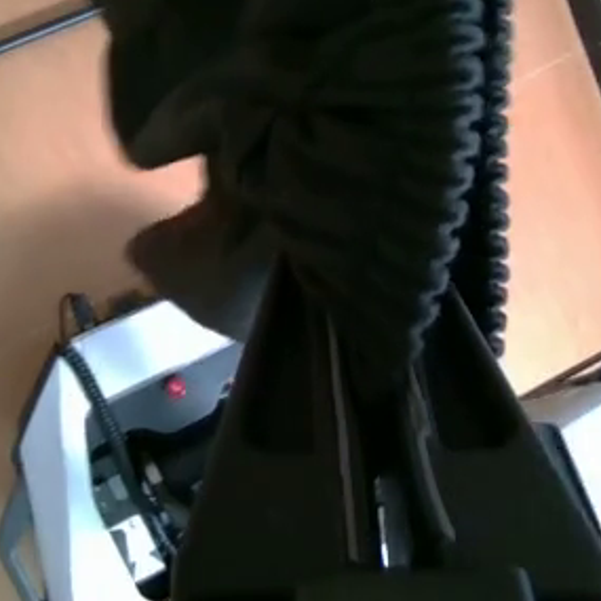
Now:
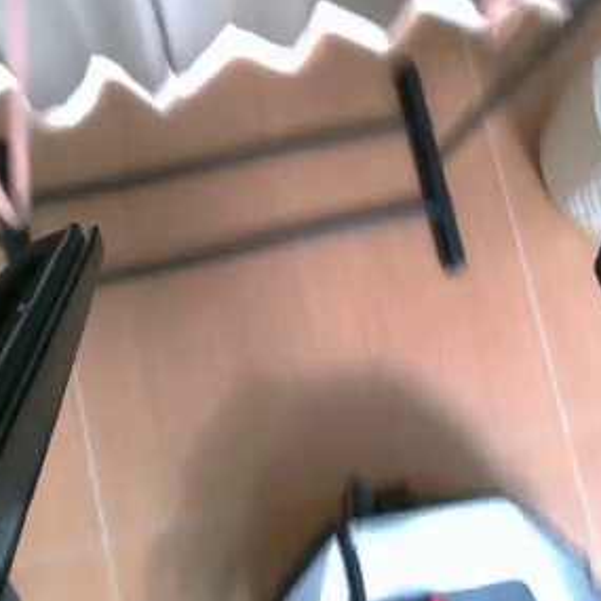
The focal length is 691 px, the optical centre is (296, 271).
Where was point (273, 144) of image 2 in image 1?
out of view
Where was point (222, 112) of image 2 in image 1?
out of view
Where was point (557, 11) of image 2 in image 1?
out of view
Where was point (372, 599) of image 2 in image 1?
[110, 397]
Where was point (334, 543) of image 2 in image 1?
[60, 360]
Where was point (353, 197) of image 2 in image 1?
[12, 7]
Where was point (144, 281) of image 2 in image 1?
out of view
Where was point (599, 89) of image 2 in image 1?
out of view
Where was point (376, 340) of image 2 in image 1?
[77, 158]
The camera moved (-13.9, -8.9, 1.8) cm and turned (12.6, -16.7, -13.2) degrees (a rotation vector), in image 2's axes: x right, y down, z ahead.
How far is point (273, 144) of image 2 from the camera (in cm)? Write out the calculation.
In image 1: out of view, so can't triangulate
Depth by eye ≈ 126.2 cm
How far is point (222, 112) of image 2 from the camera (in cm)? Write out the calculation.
In image 1: out of view, so can't triangulate
Depth by eye ≈ 127.1 cm
